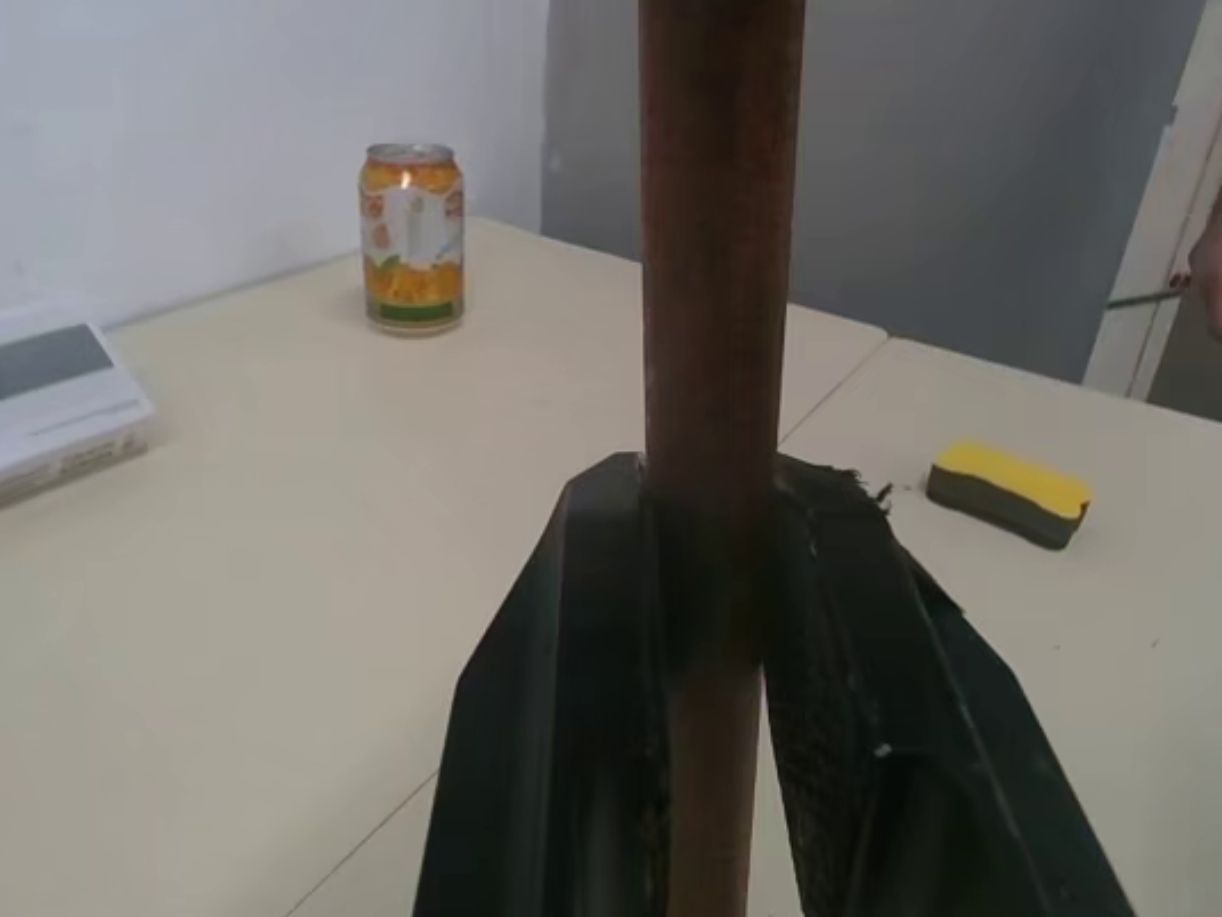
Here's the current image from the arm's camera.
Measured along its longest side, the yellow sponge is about 6.6 cm.
